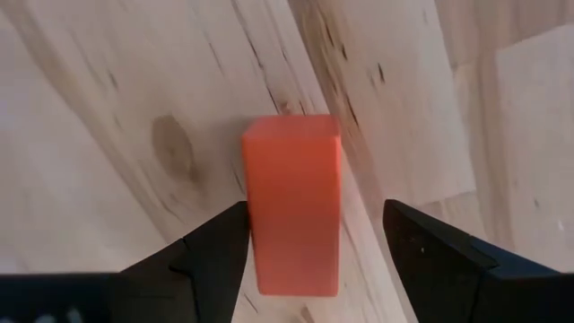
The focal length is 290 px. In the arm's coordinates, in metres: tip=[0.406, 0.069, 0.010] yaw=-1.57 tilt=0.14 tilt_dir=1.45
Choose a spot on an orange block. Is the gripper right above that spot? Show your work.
Orange block: pixel (291, 202)
Going straight down, the gripper lands at: (321, 211)
Gap right in the image ≈ -0.008 m
Gap up in the image ≈ 0.012 m
Image right, in the arm's axes = (cos(yaw), sin(yaw)) = (cos(-1.57), sin(-1.57)) = (0.001, -1.000)
Image up, in the arm's axes = (-sin(yaw), cos(yaw)) = (1.000, 0.001)
Move = gap right · image right + gap up · image up = -0.008 · (0.001, -1.000) + 0.012 · (1.000, 0.001) = (0.012, 0.008) m
New position = tip + move = (0.406, 0.069) + (0.012, 0.008) = (0.418, 0.077) m
Length of the move = √(0.012² + 0.008²) = 0.014 m
Lined up (within 0.02 m)? 0.014 < 0.02, so yes
